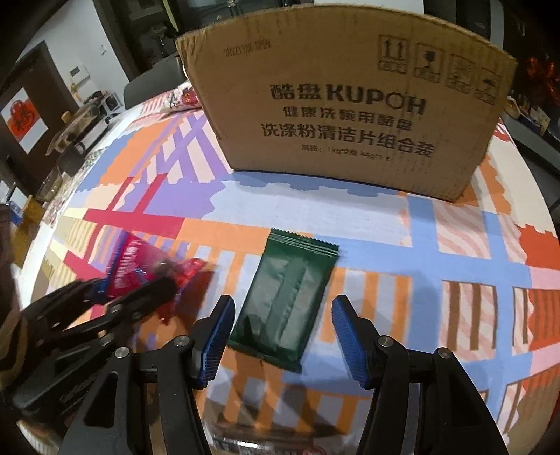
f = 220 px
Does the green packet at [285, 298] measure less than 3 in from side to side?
yes
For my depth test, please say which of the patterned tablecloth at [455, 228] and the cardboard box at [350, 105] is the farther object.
patterned tablecloth
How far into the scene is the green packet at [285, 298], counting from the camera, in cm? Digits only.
13.8
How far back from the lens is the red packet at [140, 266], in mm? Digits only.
128
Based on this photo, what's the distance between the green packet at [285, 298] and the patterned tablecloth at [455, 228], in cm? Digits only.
15.8
